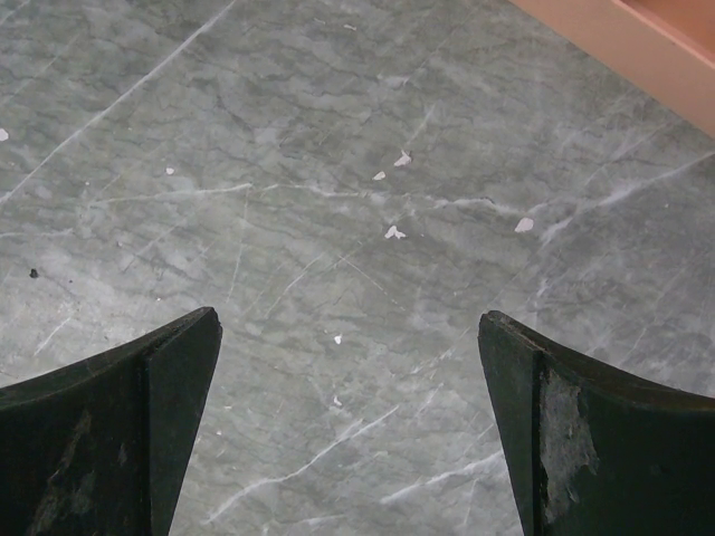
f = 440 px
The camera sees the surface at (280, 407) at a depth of 25.1 cm.
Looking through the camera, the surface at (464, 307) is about 24.8 cm away.
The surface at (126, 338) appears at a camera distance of 25.0 cm.
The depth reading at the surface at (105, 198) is 24.7 cm.
